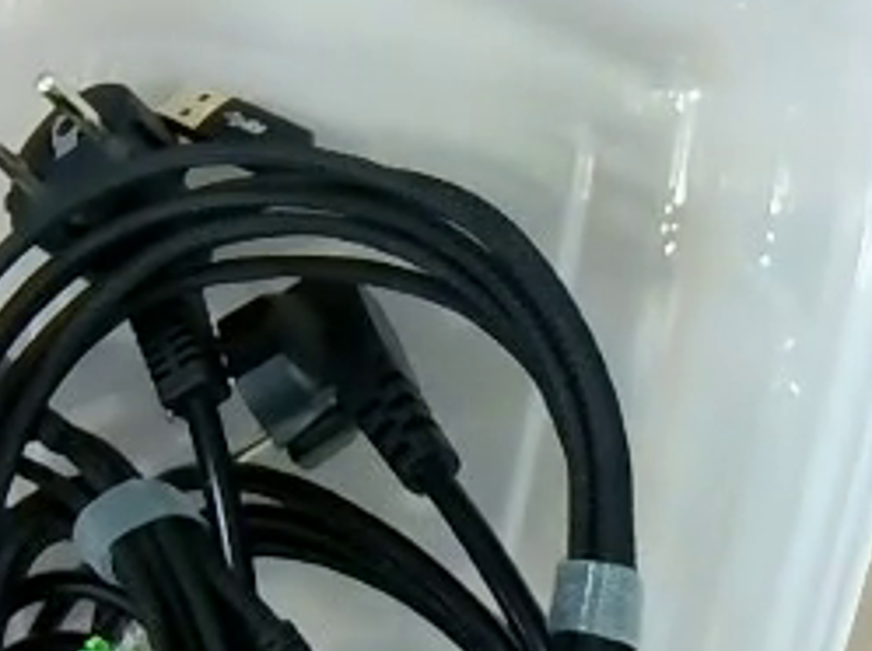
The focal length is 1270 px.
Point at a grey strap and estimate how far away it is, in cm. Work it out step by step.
Location: (600, 593)
Edge pixels: (556, 595), (639, 607)
Size in the image = √((639 − 556)² + (607 − 595)²) = 84 px
Physical size ≈ 1.3 cm
Distance = focal length × physical size ÷ size in the image = 1270 × 1.3 ÷ 84 = 19.7 cm
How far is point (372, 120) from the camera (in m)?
0.273
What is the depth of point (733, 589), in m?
0.212
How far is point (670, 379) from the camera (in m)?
0.276
